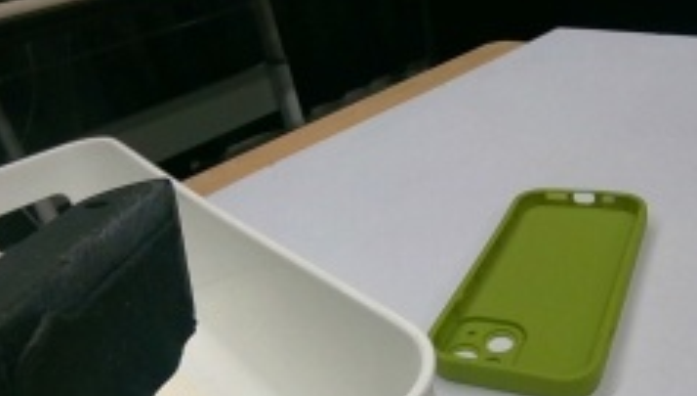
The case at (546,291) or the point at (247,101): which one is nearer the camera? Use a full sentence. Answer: Of the case at (546,291) and the point at (247,101), the lower depth value goes to the case at (546,291).
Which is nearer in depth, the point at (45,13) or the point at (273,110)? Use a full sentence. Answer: Of the point at (45,13) and the point at (273,110), the camera is closer to the point at (45,13).
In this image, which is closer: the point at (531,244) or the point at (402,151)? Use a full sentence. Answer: Measured from the camera, the closer of the point at (531,244) and the point at (402,151) is the point at (531,244).
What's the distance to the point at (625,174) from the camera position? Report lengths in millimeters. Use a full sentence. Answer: The range from the camera to the point at (625,174) is 390 millimeters.
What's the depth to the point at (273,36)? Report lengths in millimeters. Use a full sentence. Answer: Looking through the camera, the point at (273,36) is about 1935 millimeters away.
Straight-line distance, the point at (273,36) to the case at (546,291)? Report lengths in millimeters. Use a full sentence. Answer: The point at (273,36) and the case at (546,291) are 1737 millimeters apart.
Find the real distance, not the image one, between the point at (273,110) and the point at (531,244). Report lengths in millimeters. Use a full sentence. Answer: The straight-line distance between the point at (273,110) and the point at (531,244) is 1814 millimeters.
